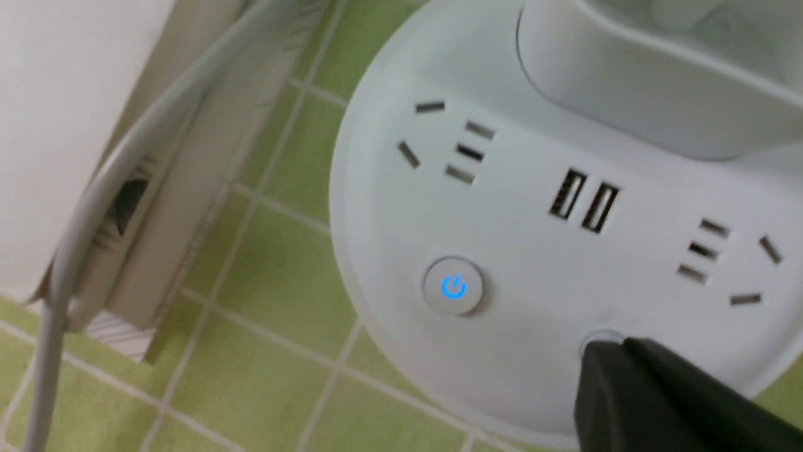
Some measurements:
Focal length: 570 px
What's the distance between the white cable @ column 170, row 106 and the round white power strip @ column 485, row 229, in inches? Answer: 3.4
